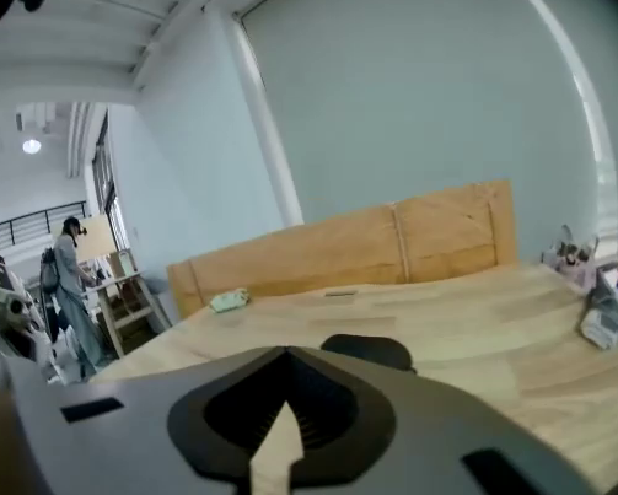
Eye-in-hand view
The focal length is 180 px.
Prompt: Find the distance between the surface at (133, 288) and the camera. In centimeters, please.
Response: 153.4 cm

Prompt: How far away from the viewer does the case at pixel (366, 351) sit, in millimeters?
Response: 271 mm

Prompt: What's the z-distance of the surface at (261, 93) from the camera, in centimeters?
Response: 79.6 cm

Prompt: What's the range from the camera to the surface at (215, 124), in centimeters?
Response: 80.1 cm

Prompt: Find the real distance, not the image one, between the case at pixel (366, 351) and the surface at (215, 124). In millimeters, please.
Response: 1136 mm

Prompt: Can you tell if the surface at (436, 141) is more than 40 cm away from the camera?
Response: Yes

